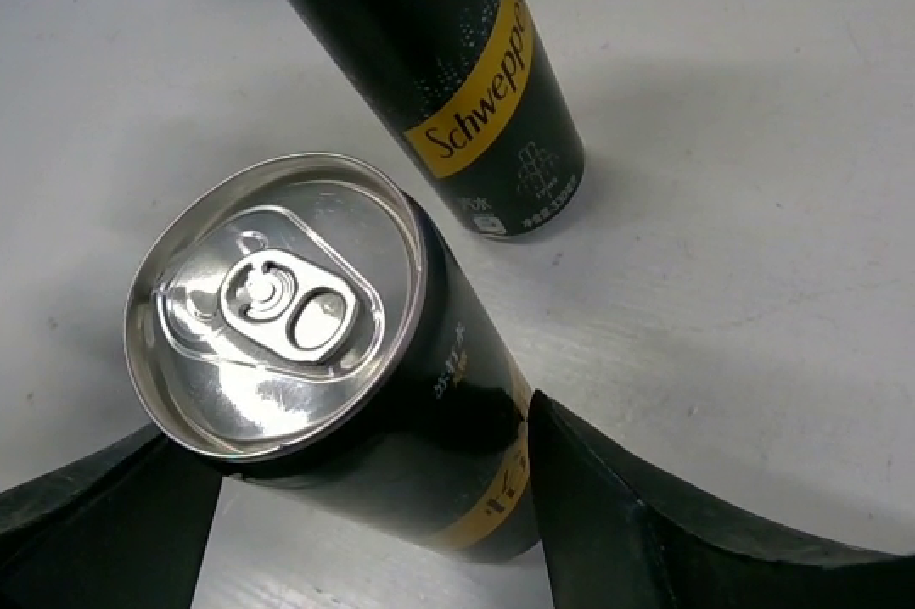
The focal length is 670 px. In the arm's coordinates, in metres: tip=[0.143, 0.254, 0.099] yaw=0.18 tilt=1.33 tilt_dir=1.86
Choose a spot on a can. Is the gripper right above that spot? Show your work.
Can: at (416, 11)
Spot straight below the gripper: (375, 413)
Gap right in the image ≈ 0.019 m
Gap up in the image ≈ 0.096 m
Image right, in the arm's axes = (cos(yaw), sin(yaw)) = (cos(0.18), sin(0.18)) = (0.984, 0.179)
Image up, in the arm's axes = (-sin(yaw), cos(yaw)) = (-0.179, 0.984)
Move = gap right · image right + gap up · image up = 0.019 · (0.984, 0.179) + 0.096 · (-0.179, 0.984) = (0.002, 0.098) m
Goal = tip + move = (0.143, 0.254) + (0.002, 0.098) = (0.145, 0.352) m
Length of the move = √(0.002² + 0.098²) = 0.098 m
Lined up (within 0.02 m)? 0.098 ≥ 0.02, so no
